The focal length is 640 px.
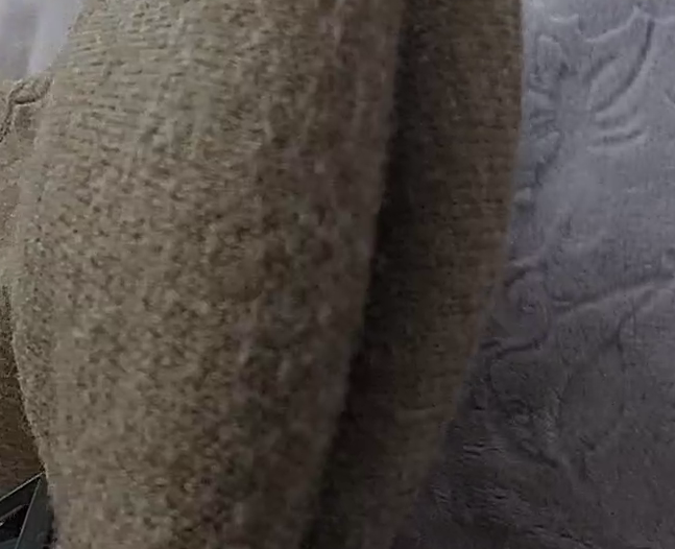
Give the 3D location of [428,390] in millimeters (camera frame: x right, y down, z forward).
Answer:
(10, 12, 69)

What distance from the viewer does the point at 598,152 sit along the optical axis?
98 mm

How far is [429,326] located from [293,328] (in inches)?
0.73

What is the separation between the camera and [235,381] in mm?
54

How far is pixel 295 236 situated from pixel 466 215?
2.1cm

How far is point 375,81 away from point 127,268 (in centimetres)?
2.9

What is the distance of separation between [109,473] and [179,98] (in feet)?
0.12

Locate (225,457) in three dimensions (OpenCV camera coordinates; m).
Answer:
(-0.009, 0.016, 0.054)

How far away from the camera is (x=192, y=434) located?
5.4 cm

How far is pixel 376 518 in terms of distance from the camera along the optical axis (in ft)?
0.23

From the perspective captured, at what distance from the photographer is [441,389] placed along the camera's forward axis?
0.230 feet

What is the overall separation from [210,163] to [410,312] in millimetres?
26

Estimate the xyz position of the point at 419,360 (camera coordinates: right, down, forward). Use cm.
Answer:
(0.9, 0.9, 6.8)

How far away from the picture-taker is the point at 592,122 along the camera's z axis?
0.10 m

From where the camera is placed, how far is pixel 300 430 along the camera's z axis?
0.06m

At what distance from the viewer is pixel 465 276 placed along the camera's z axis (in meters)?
0.07

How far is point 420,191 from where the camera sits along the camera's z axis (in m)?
0.07
